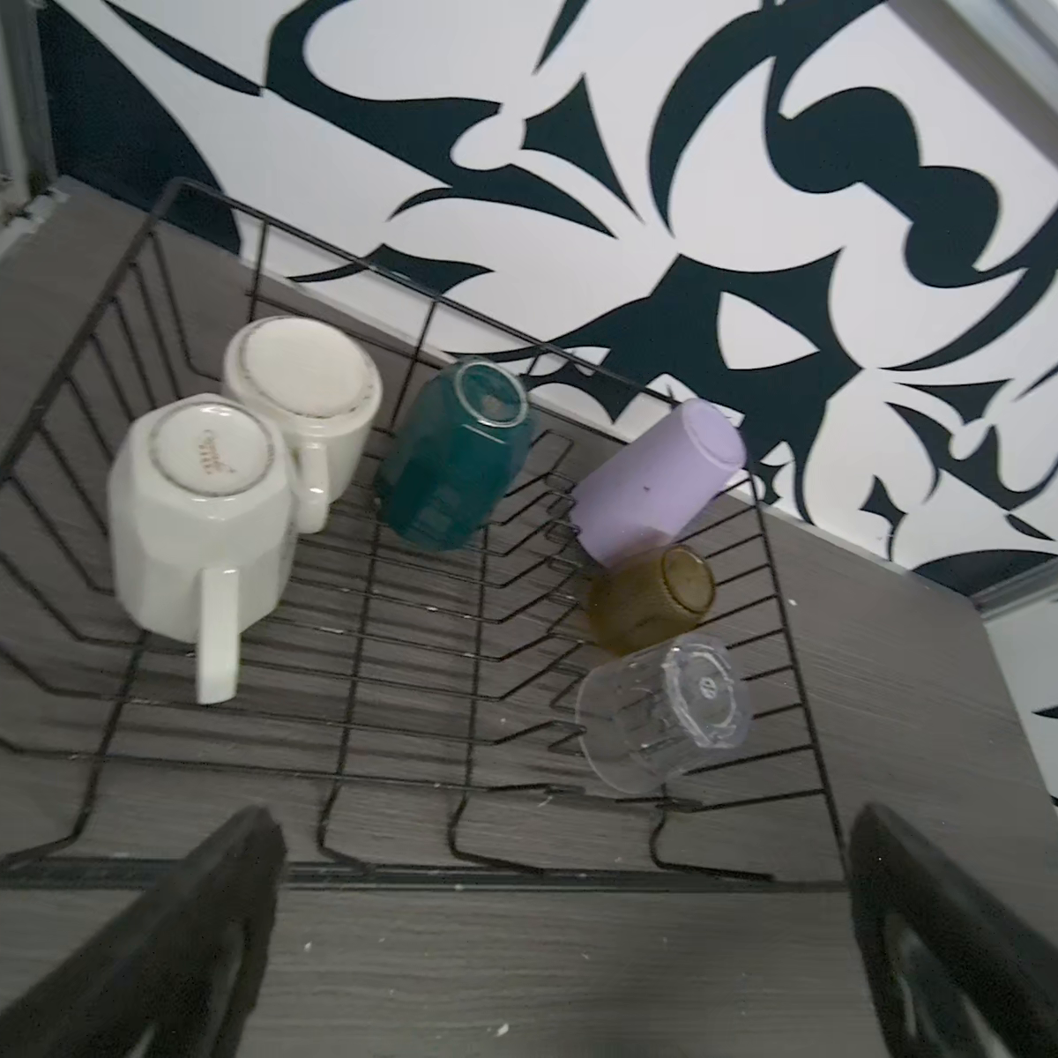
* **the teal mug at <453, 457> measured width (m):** 0.07
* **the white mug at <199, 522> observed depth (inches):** 9
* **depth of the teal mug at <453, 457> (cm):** 34
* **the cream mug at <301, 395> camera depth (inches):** 12
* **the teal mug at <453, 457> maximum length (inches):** 5
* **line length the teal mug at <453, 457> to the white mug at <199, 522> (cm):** 14
